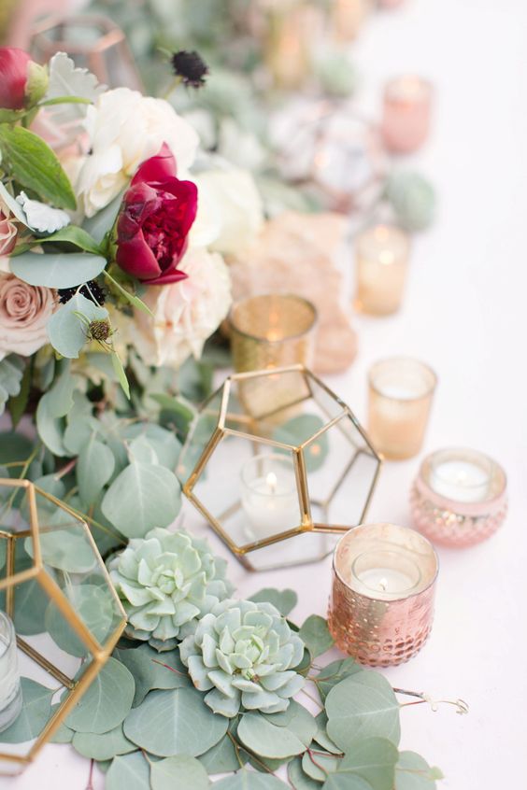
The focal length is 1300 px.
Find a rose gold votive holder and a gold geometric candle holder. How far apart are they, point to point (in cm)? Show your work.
Rose gold votive holder: pixel (382, 593), depth ≈ 80.9 cm
Gold geometric candle holder: pixel (277, 466), depth ≈ 93.1 cm
Difference in the image plane ≈ 9.7 cm
Depth difference = 93.1 - 80.9 = 12.2 cm
Total distance = √(difference in the image plane² + depth difference²) = √(9.7² + 12.2²) = 15.6 cm
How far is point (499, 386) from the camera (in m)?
1.05
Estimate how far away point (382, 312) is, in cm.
114.4
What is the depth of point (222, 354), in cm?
105.8
